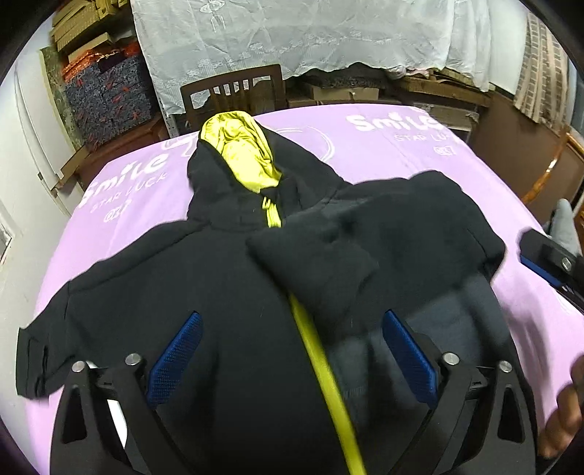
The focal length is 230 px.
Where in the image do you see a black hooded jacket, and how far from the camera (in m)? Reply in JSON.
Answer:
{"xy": [226, 300], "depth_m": 0.170}

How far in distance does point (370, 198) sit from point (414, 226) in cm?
5.3

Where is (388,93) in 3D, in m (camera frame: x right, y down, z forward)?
(0.508, -0.826, 0.913)

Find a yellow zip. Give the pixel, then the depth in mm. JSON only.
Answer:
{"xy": [321, 369], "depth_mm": 134}

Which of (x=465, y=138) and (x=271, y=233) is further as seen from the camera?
(x=465, y=138)

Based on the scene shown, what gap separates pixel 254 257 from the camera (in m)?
0.190

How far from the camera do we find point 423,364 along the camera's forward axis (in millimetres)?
67

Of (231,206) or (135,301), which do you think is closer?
(135,301)

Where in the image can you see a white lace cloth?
(310, 37)

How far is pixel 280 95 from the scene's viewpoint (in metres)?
0.671

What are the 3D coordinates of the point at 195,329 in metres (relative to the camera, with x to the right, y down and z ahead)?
(-0.051, 0.043, 0.105)

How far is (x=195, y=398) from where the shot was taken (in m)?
0.120

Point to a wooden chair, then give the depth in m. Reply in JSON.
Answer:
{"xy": [234, 91], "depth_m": 0.616}

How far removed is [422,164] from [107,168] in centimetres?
66.3

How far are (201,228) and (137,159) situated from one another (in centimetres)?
34.2

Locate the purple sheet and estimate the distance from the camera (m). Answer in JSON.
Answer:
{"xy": [402, 154], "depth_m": 0.320}

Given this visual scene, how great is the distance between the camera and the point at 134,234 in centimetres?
24.6

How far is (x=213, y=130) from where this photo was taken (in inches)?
13.12

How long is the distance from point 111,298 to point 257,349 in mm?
164

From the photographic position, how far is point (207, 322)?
160 millimetres

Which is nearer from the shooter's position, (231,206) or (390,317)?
(390,317)

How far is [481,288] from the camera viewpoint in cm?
14.7
